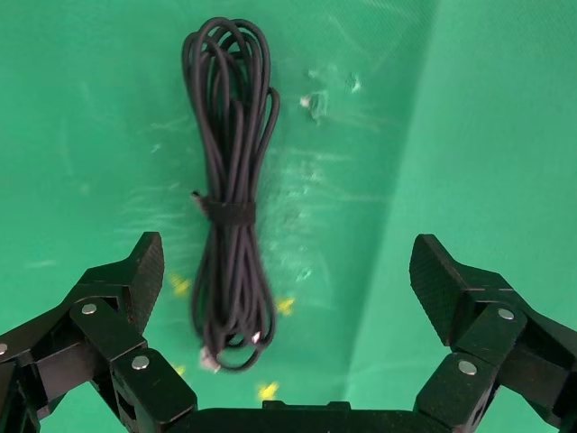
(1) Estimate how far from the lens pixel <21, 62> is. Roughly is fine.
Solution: The camera's distance to pixel <21, 62> comes out to 8 in.
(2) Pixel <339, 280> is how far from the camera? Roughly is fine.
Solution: Judging by eye, pixel <339, 280> is 9 in from the camera.
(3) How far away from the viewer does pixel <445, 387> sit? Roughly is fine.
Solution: The range from the camera to pixel <445, 387> is 3 in.
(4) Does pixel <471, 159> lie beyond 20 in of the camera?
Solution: nope
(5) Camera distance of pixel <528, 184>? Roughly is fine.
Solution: In camera coordinates, pixel <528, 184> has a depth of 9 in.
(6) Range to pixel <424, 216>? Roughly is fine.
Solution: The depth of pixel <424, 216> is 9 in.
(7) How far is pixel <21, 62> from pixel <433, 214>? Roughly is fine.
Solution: The vector from pixel <21, 62> to pixel <433, 214> has a length of 10 in.
